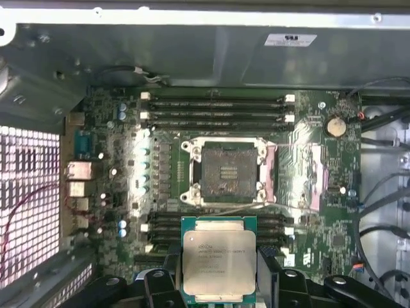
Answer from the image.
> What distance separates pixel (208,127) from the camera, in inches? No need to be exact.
11 inches
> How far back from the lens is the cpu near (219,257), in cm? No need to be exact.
15 centimetres
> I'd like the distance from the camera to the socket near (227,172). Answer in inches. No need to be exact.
11 inches
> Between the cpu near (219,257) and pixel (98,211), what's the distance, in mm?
174 millimetres
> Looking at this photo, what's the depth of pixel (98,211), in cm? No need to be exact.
27 centimetres
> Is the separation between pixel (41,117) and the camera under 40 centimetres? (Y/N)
Y
